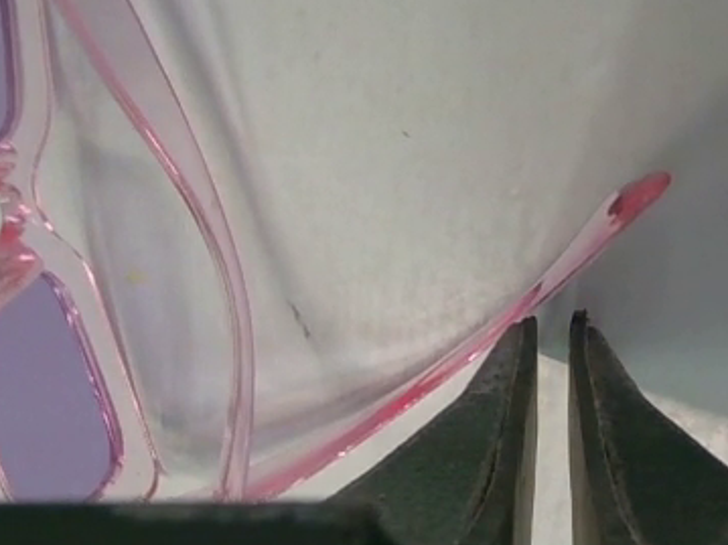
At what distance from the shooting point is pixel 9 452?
24.8cm

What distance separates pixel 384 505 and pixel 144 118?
0.414 ft

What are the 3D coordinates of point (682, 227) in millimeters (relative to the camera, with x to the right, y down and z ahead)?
(50, -7, 132)

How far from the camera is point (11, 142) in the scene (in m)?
0.209

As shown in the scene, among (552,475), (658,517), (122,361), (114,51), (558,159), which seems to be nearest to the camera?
(658,517)

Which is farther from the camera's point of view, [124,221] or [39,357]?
[39,357]

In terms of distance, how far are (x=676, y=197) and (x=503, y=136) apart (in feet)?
0.100

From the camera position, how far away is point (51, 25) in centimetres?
19.0

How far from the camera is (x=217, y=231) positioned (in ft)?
0.608

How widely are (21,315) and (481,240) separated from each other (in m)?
0.124

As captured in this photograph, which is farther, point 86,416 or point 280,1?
point 86,416

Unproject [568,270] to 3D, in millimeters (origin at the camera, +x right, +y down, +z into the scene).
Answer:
(35, 0, 145)

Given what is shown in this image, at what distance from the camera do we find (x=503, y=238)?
0.493 ft

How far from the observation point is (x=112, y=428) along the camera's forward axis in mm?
223

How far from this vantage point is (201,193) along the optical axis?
18.4 centimetres

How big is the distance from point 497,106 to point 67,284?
116 mm

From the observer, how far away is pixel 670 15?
0.123m

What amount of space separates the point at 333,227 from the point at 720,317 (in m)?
0.074

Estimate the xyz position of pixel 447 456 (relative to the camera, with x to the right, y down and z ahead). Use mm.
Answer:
(9, 19, 90)

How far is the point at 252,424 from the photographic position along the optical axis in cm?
19.8

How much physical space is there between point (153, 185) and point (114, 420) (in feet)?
0.205

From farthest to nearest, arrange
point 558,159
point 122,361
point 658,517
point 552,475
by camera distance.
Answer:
1. point 122,361
2. point 552,475
3. point 558,159
4. point 658,517

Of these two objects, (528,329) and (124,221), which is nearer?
(528,329)
